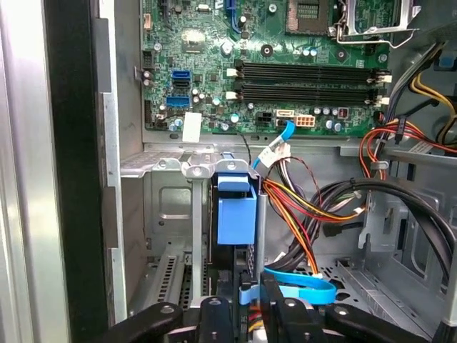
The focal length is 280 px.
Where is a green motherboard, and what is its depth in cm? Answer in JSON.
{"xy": [253, 64], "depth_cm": 27.1}
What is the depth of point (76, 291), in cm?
13.9
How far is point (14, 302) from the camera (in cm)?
13.3
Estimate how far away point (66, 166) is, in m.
0.129
